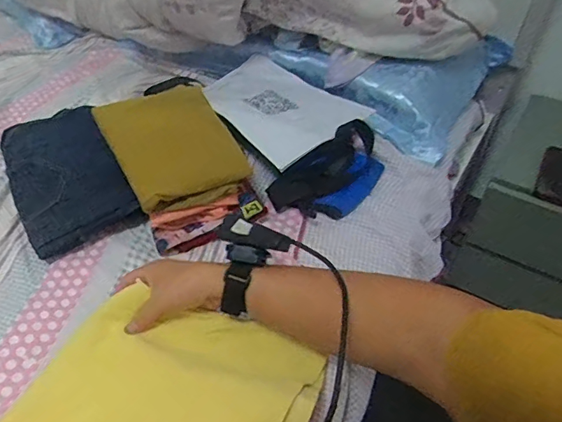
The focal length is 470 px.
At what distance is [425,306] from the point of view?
1.282 feet

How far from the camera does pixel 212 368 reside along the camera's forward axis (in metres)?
0.461

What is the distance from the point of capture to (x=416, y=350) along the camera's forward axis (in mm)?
379

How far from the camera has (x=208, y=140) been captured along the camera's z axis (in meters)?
0.618

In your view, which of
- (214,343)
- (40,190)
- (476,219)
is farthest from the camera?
(476,219)

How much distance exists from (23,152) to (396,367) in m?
0.573

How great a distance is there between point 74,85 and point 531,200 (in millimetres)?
839

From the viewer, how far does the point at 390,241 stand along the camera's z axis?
64.2cm

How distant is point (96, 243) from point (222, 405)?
294 mm

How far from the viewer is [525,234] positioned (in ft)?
2.616

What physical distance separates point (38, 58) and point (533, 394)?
1010mm

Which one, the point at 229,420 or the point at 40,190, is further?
the point at 40,190

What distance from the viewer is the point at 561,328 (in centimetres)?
31.5

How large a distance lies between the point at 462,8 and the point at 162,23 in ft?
1.590

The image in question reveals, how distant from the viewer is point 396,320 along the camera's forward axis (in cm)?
39.9

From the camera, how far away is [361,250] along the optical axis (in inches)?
24.67

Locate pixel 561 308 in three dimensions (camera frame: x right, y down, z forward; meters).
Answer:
(0.509, 0.176, 0.851)

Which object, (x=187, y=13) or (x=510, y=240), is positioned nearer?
(x=187, y=13)

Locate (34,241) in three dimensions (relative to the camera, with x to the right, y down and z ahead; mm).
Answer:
(-307, 38, 585)

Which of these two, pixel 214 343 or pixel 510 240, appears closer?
pixel 214 343

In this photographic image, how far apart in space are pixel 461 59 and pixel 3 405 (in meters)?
0.761

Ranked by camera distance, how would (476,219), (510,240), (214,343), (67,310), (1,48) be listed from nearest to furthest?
(214,343) < (67,310) < (510,240) < (1,48) < (476,219)

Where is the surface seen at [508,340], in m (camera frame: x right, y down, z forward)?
(0.158, 0.090, 0.326)
